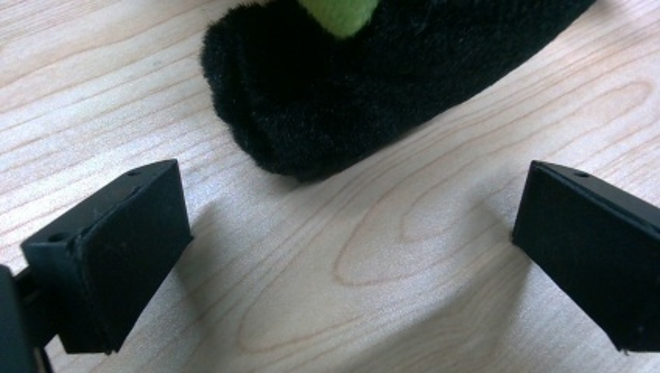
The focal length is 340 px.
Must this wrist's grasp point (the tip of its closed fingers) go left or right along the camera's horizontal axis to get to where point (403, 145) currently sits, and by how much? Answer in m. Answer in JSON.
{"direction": "right", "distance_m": 0.018}

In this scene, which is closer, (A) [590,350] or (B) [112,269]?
(B) [112,269]

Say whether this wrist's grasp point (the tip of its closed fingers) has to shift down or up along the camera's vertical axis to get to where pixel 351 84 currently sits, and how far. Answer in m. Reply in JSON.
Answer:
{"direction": "up", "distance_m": 0.017}

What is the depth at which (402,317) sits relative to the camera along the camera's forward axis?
8.6 centimetres

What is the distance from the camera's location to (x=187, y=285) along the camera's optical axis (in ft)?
0.292

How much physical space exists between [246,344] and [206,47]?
7.1 centimetres

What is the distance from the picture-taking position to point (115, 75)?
113mm

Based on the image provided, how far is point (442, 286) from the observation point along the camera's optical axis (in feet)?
0.293

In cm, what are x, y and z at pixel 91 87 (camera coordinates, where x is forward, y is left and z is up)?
(11.1, 7.9, 3.3)

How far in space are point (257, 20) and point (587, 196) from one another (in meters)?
0.074

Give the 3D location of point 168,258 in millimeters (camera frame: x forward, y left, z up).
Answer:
(76, 37, -16)

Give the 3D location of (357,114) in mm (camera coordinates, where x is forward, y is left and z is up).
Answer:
(77, -6, 17)

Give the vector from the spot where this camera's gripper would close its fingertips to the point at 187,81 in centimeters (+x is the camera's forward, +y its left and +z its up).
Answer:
(0.5, 5.2, 3.1)

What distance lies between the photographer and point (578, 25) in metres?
0.125

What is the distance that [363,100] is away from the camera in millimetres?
75

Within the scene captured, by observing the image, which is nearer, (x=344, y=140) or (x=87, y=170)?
(x=344, y=140)

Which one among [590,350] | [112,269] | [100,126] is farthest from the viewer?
[100,126]

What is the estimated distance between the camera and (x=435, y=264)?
0.300 feet

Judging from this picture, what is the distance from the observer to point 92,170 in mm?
101

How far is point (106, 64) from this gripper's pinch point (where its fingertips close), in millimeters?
90

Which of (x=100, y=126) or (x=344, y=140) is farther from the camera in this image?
(x=100, y=126)

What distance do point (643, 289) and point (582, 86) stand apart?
0.278 feet

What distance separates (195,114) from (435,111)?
7.4 centimetres

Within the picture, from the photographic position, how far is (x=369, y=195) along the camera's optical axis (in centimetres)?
9.9

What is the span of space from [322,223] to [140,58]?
86mm

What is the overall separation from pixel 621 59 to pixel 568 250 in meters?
0.093

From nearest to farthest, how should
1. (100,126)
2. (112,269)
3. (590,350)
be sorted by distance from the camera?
(112,269) < (590,350) < (100,126)
